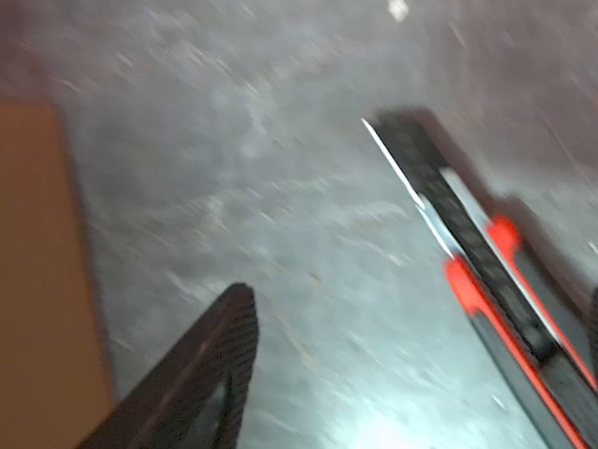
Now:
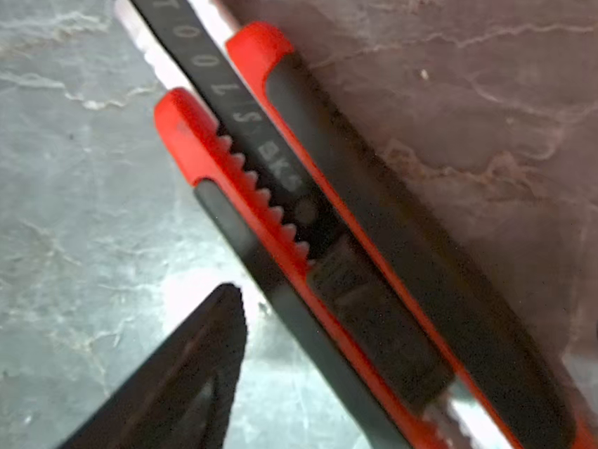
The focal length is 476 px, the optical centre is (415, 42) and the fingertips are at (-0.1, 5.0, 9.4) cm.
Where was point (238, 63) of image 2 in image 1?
[494, 242]
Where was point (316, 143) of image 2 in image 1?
[541, 294]
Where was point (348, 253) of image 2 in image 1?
[566, 362]
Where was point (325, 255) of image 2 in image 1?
[547, 363]
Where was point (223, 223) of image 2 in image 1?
[487, 340]
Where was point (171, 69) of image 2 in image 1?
[453, 243]
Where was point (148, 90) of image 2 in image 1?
[429, 253]
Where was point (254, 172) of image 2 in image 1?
[501, 308]
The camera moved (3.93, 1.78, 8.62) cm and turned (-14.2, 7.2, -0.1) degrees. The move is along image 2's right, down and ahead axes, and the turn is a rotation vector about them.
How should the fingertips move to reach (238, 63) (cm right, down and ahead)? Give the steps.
Match in image 1: (494, 242)
Lens distortion: small
With the camera's turn undone = (494, 242) rotated by (14.2, -7.2, 0.1) degrees = (430, 112)
Parallax in x = 430 - 238 = 192 px
Pixels from centre = 430 - 415 = 15 px
Depth = (focal length · move right - pixels from centre · move ahead) / parallax = (476 · 3.93 - 15 · 8.62) / 192 = (1870.68 - 129.3) / 192 = 1741.38 / 192 = 9.1 cm
Right of the camera = (x - centre x) · depth / focal length = (238 - 415) · 9.1 / 476 = -3.4 cm
Down from the camera = (y - centre y) · depth / focal length = (63 - 42) · 9.1 / 476 = 0.4 cm
From the fingertips = (right, down, depth) - fingertips = (-3.4, 0.4, 9.1) - (-0.1, 5.0, 9.4) = (-3.3, -4.6, -0.3) cm
Between the fingers? no
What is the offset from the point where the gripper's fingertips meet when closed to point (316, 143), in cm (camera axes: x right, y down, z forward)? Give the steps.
Match in image 1: (541, 294)
Lens distortion: small
With the camera's turn undone = (541, 294) rotated by (14.2, -7.2, 0.1) degrees = (470, 154)
Parallax in x = 470 - 316 = 154 px
Pixels from centre = 470 - 415 = 55 px
Depth = (focal length · move right - pixels from centre · move ahead) / parallax = (476 · 3.93 - 55 · 8.62) / 154 = (1870.68 - 474.1) / 154 = 1396.58 / 154 = 9.1 cm
Right of the camera = (x - centre x) · depth / focal length = (316 - 415) · 9.1 / 476 = -1.9 cm
Down from the camera = (y - centre y) · depth / focal length = (143 - 42) · 9.1 / 476 = 1.9 cm
From the fingertips = (right, down, depth) - fingertips = (-1.9, 1.9, 9.1) - (-0.1, 5.0, 9.4) = (-1.8, -3.1, -0.3) cm
Between the fingers? no
